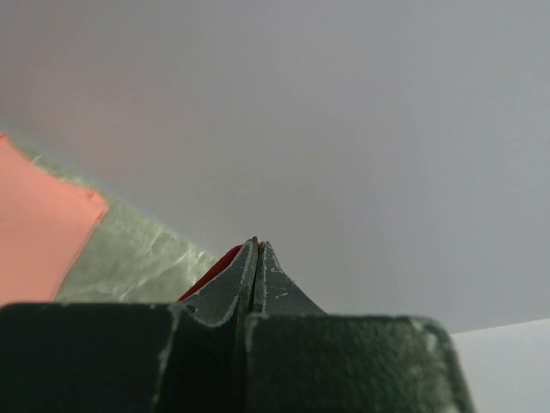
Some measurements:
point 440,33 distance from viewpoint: 35 cm
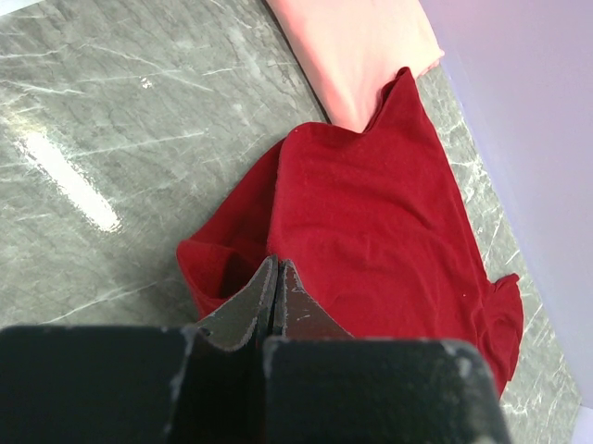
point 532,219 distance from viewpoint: 62 cm
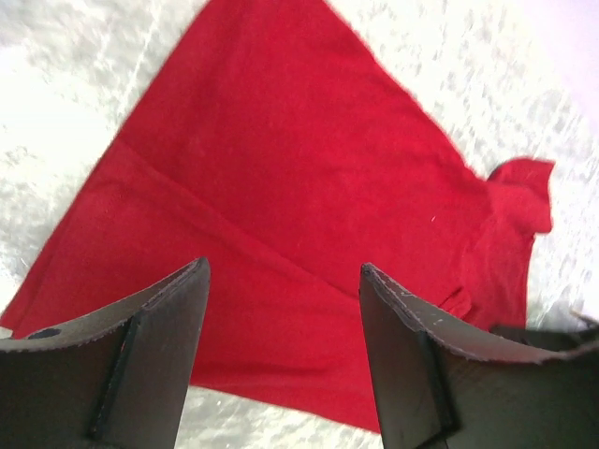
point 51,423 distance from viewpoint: 6 cm
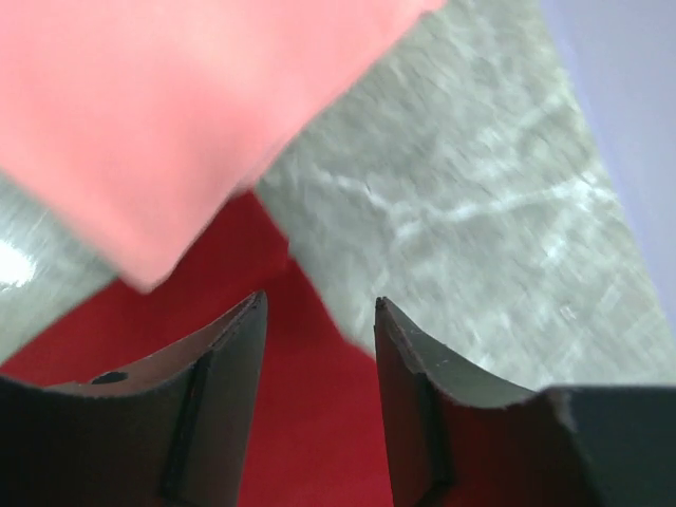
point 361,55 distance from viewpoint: 18 cm
